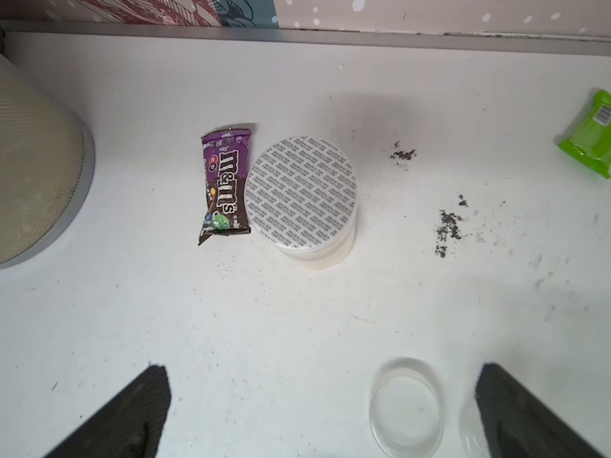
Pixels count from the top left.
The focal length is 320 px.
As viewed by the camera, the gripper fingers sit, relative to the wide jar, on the right.
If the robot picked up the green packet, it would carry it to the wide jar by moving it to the left in the frame.
